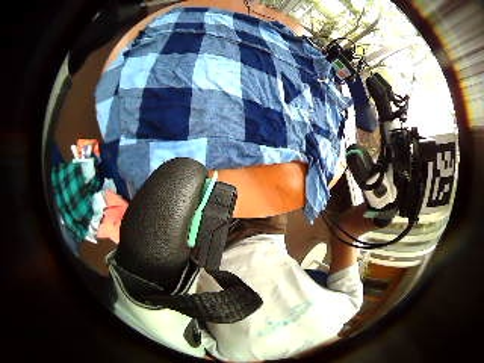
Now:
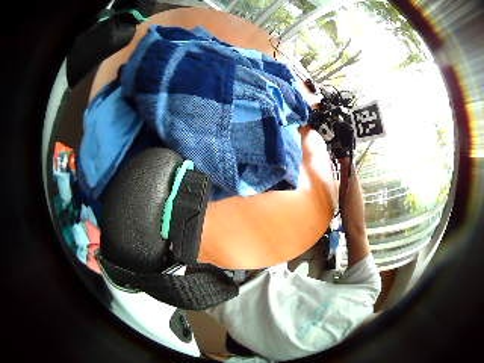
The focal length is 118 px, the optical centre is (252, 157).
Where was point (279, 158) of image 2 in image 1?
moved
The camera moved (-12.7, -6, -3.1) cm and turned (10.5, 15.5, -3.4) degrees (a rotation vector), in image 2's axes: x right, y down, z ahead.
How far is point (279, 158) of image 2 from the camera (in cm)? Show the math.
In image 1: it moved, so can't triangulate
Depth by eye ≈ 9.7 cm
